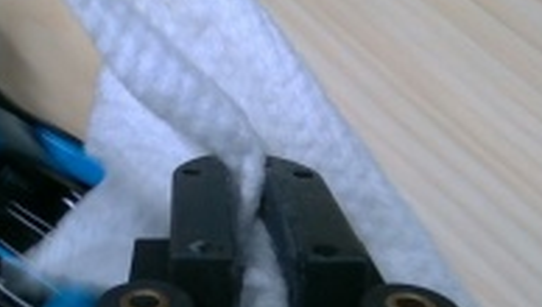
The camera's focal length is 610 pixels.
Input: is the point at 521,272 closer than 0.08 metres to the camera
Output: no
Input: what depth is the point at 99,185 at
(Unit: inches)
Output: 4.3 inches
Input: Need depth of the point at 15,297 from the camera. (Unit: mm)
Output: 93 millimetres
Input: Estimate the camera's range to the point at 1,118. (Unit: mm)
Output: 129 millimetres
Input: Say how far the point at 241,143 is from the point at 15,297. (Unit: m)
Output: 0.045 metres
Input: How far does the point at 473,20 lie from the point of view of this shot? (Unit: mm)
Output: 178 millimetres
